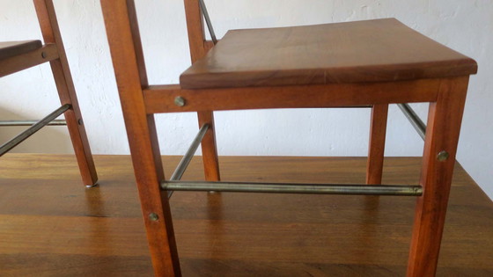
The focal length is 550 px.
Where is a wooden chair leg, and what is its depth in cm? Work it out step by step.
Location: (377, 144)
Edges: (372, 184), (380, 104)
Size in pixels = sqrt((380 - 372)^2 + (184 - 104)^2) = 80 px
Physical size ≈ 15.0 cm
Distance from the camera = focal length * physical size / size in pixels = 550 * 15.0 / 80 = 103.1 cm
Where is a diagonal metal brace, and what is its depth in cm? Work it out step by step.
Location: (188, 156)
Edges: (168, 197), (207, 124)
Size in pixels = sqrt((207 - 168)^2 + (197 - 124)^2) = 83 px
Physical size ≈ 12.8 cm
Distance from the camera = focal length * physical size / size in pixels = 550 * 12.8 / 83 = 84.8 cm
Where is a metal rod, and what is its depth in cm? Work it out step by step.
Location: (291, 188)
Edges: (161, 185), (422, 192)
Size in pixels = sqrt((422 - 161)^2 + (192 - 185)^2) = 261 px
Physical size ≈ 35.1 cm
Distance from the camera = focal length * physical size / size in pixels = 550 * 35.1 / 261 = 74.0 cm
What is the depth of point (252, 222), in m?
1.00
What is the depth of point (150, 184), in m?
0.76
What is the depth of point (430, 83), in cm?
66.2
